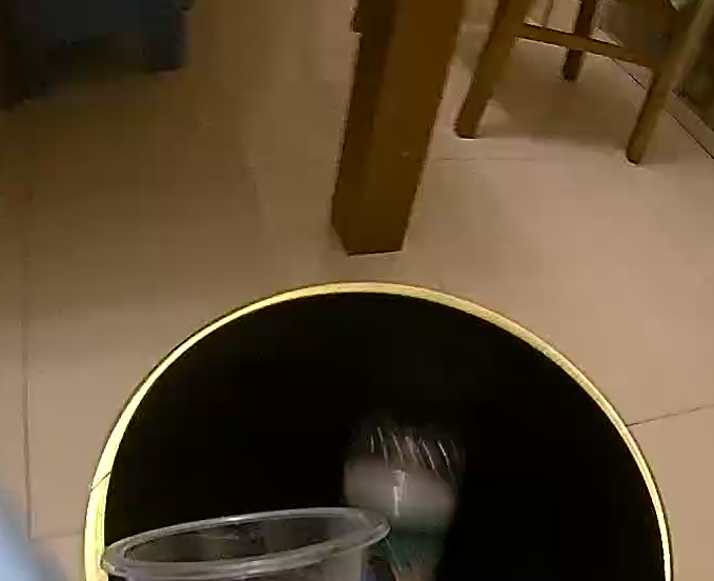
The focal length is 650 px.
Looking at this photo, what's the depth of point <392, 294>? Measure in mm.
~303 millimetres.
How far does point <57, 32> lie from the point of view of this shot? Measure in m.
~1.108 metres.
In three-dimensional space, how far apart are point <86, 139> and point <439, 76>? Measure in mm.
~673 millimetres.
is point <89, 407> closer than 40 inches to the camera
Yes.
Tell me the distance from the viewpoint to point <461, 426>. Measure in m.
~0.334 metres.
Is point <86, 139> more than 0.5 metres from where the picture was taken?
Yes.
